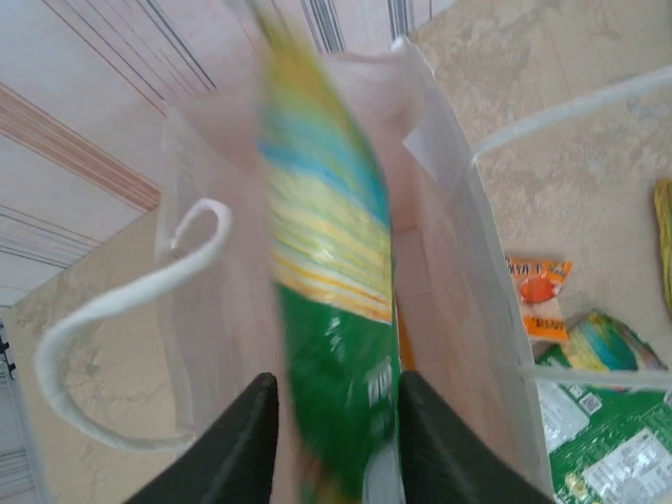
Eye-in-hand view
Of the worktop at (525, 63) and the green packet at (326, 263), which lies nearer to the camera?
the green packet
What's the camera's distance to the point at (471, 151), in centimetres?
~42.5 cm
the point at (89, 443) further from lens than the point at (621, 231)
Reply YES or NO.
YES
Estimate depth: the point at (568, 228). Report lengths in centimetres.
~38.4 cm
